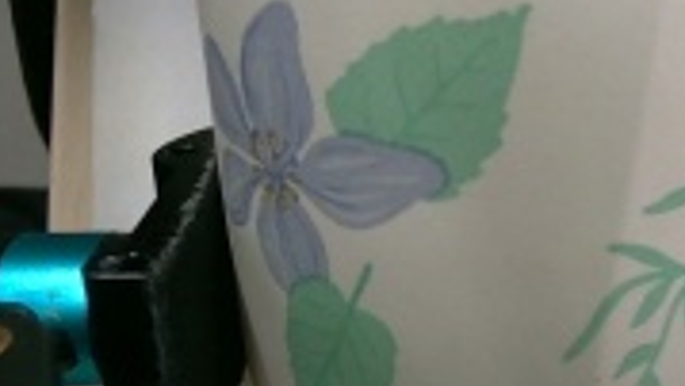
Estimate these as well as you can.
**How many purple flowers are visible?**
Just one.

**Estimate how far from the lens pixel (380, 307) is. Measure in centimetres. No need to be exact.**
8 cm

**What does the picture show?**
A close-up of a pale surface decorated with a purple flower and green leaves, with a black and shiny blue gripper part at the left.

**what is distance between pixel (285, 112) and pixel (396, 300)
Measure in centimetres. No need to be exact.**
2 cm

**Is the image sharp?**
No, it is somewhat blurry and low in resolution.

